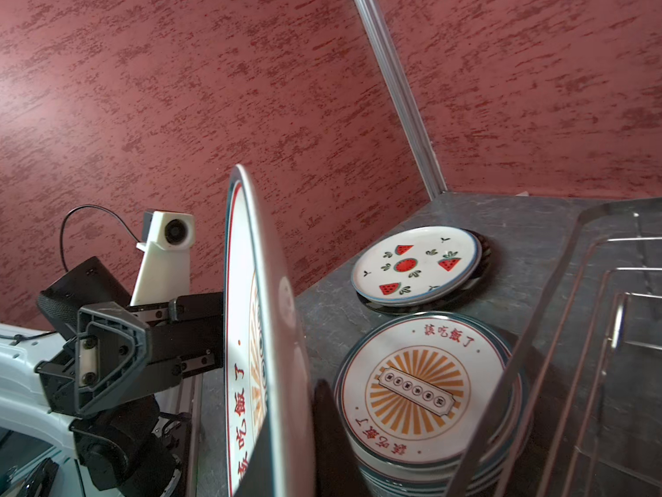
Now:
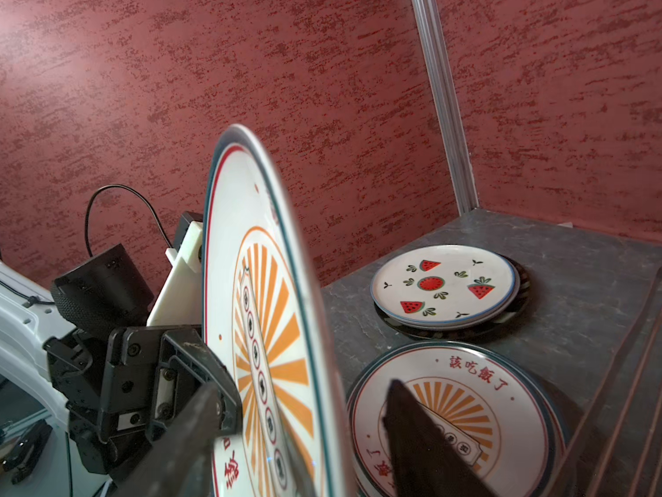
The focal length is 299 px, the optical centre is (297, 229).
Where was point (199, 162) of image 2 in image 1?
[177, 184]
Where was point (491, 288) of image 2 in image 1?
[458, 260]
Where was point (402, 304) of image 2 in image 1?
[381, 287]
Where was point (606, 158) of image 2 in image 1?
[544, 129]
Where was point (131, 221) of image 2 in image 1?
[116, 249]
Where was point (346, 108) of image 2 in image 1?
[311, 114]
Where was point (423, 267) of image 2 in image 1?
[398, 251]
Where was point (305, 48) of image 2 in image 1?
[265, 64]
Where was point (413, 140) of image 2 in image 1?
[378, 137]
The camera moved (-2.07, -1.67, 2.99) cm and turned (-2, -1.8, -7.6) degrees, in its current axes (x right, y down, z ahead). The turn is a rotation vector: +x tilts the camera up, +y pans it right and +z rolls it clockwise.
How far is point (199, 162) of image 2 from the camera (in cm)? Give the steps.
Match in image 1: (177, 184)
Lens distortion: small
Corrected for the turn = (177, 184) rotated by (2, 1.8, 7.6) degrees = (195, 159)
Disparity in x = 195 - 199 = -4 px, too small to triangulate
Depth by eye: about 62.6 cm
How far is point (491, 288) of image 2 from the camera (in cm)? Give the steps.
Match in image 1: (458, 260)
Lens distortion: small
Corrected for the turn = (458, 260) rotated by (2, 1.8, 7.6) degrees = (465, 272)
Disparity in x = 465 - 491 = -26 px
Pixels from centre = 465 - 297 = 168 px
Depth = (focal length * move right - pixels from centre * move ahead) / disparity = (299 * (-2.07) - 168 * 2.99) / (-26) = (-618.93 - 502.32) / (-26) = -1121.25 / (-26) = 43.1 cm
